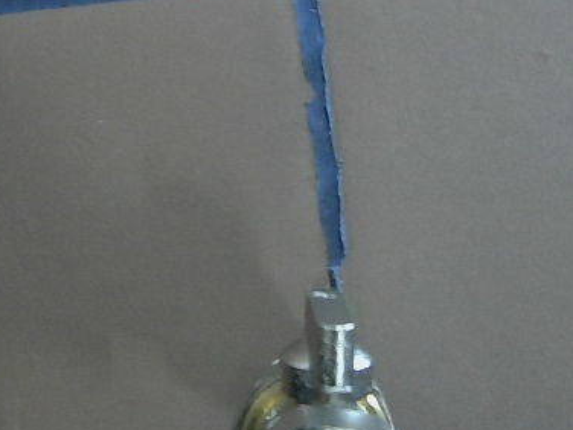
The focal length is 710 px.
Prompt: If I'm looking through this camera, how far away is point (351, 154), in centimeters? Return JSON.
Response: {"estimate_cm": 24.5}

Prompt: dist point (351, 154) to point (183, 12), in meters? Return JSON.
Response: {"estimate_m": 0.076}

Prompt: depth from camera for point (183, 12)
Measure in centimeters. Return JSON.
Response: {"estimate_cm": 24.2}

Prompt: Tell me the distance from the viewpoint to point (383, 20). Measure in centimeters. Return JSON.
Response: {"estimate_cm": 24.6}

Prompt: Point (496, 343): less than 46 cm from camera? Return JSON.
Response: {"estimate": true}

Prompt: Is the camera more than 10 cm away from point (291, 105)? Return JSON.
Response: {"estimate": true}

